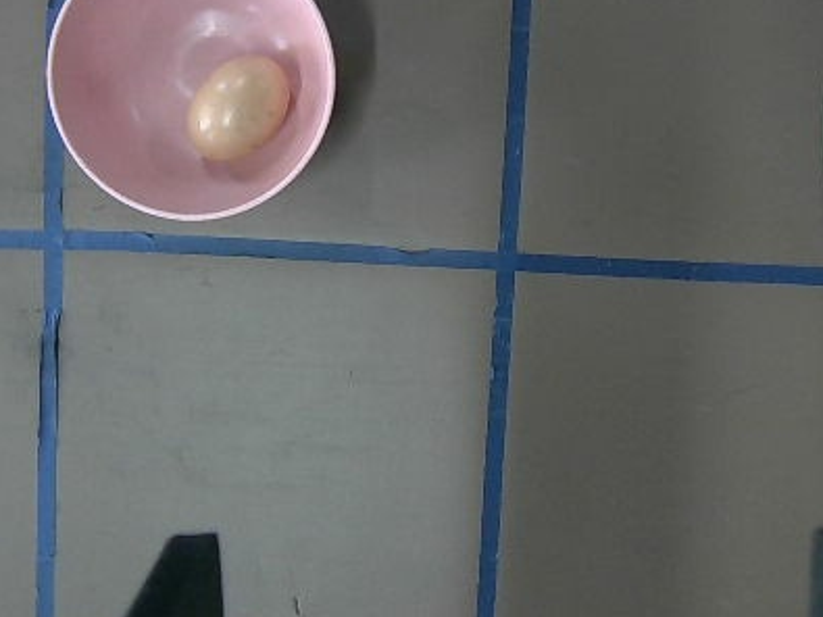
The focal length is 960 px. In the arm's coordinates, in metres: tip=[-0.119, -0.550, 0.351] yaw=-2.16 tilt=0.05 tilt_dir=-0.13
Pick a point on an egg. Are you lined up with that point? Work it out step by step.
Egg: at (238, 107)
Where the gripper would land: (473, 275)
Gap right in the picture ~ -0.114 m
Gap up in the picture ~ 0.089 m
Picture right, in the arm's axes = (cos(yaw), sin(yaw)) = (cos(-2.16), sin(-2.16)) = (-0.556, -0.831)
Picture up, in the arm's axes = (-sin(yaw), cos(yaw)) = (0.831, -0.556)
Move = gap right * picture right + gap up * picture up = -0.114 * (-0.556, -0.831) + 0.089 * (0.831, -0.556) = (0.137, 0.045) m
Goal = tip + move = (-0.119, -0.550) + (0.137, 0.045) = (0.018, -0.505) m
Distance to move = sqrt(0.137**2 + 0.045**2) = 0.144 m
Lined up (within 0.02 m)? 0.144 >= 0.02, so no
